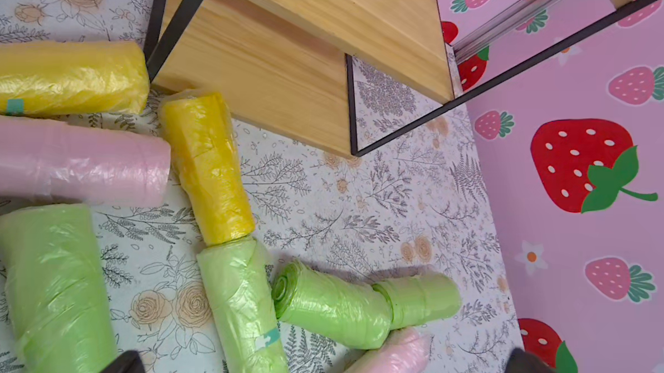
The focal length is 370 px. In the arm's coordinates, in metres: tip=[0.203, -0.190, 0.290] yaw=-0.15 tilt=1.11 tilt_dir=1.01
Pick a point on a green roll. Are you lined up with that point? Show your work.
Green roll: pixel (43, 238)
Where the gripper would land, going straight down: (106, 366)
Gap right in the image ≈ -0.066 m
Gap up in the image ≈ 0.074 m
Image right, in the arm's axes = (cos(yaw), sin(yaw)) = (cos(-0.15), sin(-0.15)) = (0.989, -0.149)
Image up, in the arm's axes = (-sin(yaw), cos(yaw)) = (0.149, 0.989)
Move = gap right × image right + gap up × image up = -0.066 × (0.989, -0.149) + 0.074 × (0.149, 0.989) = (-0.054, 0.083) m
Target = tip + move = (0.203, -0.190) + (-0.054, 0.083) = (0.149, -0.107) m
Distance to move = √((-0.054)² + 0.083²) = 0.099 m
Lined up (within 0.02 m)? 0.099 ≥ 0.02, so no
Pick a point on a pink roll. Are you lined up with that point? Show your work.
Pink roll: pixel (36, 159)
Where the gripper would land, going straight down: (106, 366)
Gap right in the image ≈ -0.084 m
Gap up in the image ≈ 0.124 m
Image right, in the arm's axes = (cos(yaw), sin(yaw)) = (cos(-0.15), sin(-0.15)) = (0.989, -0.149)
Image up, in the arm's axes = (-sin(yaw), cos(yaw)) = (0.149, 0.989)
Move = gap right × image right + gap up × image up = -0.084 × (0.989, -0.149) + 0.124 × (0.149, 0.989) = (-0.065, 0.135) m
Target = tip + move = (0.203, -0.190) + (-0.065, 0.135) = (0.138, -0.055) m
Distance to move = √((-0.065)² + 0.135²) = 0.150 m
Lined up (within 0.02 m)? 0.150 ≥ 0.02, so no
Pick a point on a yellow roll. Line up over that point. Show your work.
Yellow roll: pixel (25, 78)
Where the gripper would land, going straight down: (106, 366)
Gap right in the image ≈ -0.109 m
Gap up in the image ≈ 0.180 m
Image right, in the arm's axes = (cos(yaw), sin(yaw)) = (cos(-0.15), sin(-0.15)) = (0.989, -0.149)
Image up, in the arm's axes = (-sin(yaw), cos(yaw)) = (0.149, 0.989)
Move = gap right × image right + gap up × image up = -0.109 × (0.989, -0.149) + 0.180 × (0.149, 0.989) = (-0.081, 0.194) m
Target = tip + move = (0.203, -0.190) + (-0.081, 0.194) = (0.122, 0.004) m
Distance to move = √((-0.081)² + 0.194²) = 0.210 m
Lined up already (within 0.02 m)? 0.210 ≥ 0.02, so no
